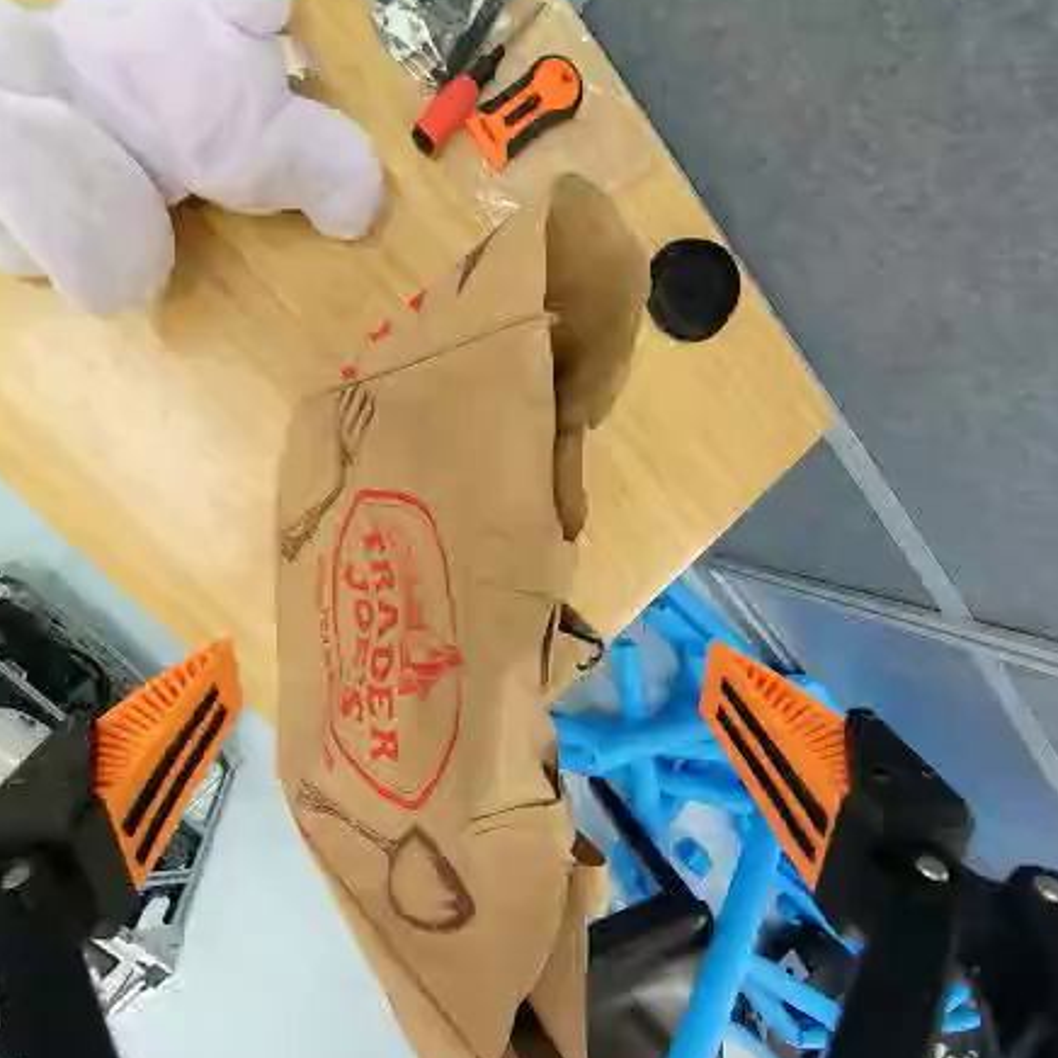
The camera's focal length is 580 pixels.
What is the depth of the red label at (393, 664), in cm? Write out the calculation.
Actual span: about 17.9 cm
Opposite edges: (393, 491), (393, 801)
Span in the image = 801 - 491 = 310 px
Depth = focal length * actual span / span in the image = 580 * 17.9 / 310 = 33.5 cm
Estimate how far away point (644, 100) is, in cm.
54.2
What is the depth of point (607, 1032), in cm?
94.6
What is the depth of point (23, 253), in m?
0.379
